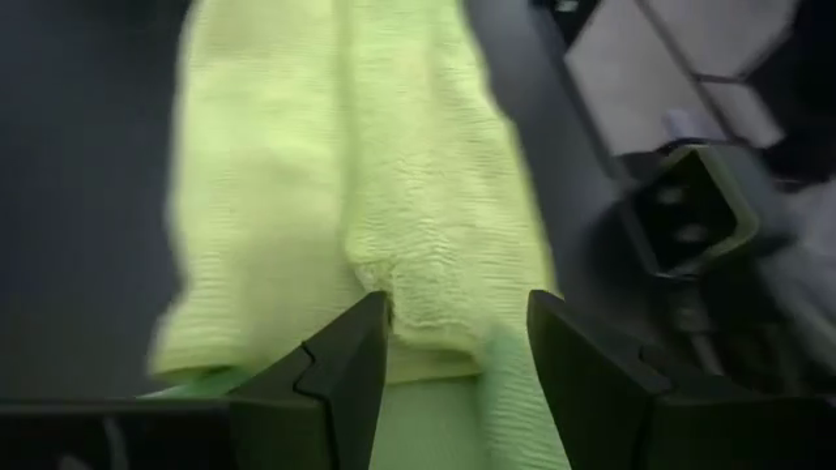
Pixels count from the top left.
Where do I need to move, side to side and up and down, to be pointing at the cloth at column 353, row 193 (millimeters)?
left by 34 millimeters, then up by 20 millimeters
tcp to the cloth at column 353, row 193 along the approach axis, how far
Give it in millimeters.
47 millimeters
